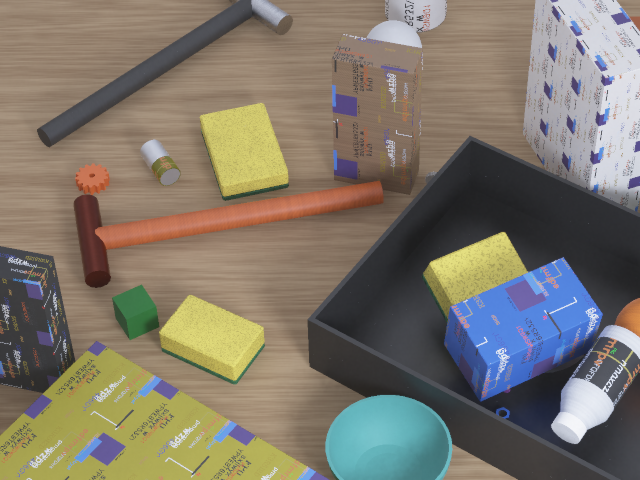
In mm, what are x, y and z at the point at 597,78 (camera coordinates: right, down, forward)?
(271, -158, 1663)

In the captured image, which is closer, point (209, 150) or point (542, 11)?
point (542, 11)

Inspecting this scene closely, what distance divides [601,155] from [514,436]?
335 mm

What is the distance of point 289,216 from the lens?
181.2 cm

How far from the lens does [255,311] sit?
1.74m

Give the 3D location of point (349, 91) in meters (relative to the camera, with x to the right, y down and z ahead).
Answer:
(0.030, -0.153, 1.756)

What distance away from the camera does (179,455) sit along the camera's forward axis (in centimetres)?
155.9

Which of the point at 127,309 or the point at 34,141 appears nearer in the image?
the point at 127,309

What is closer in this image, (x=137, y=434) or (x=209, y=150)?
(x=137, y=434)

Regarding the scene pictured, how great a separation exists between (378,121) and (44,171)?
38.4 centimetres

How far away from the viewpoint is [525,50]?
1996mm

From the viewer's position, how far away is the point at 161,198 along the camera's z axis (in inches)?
72.87

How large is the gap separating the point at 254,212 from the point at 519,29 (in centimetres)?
43.6

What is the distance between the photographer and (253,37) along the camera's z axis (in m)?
2.02

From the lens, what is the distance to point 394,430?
1.62 m

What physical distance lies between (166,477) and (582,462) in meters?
0.38

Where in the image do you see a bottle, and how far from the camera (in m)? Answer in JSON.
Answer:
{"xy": [598, 383], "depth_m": 1.573}

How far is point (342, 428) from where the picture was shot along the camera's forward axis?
5.262ft
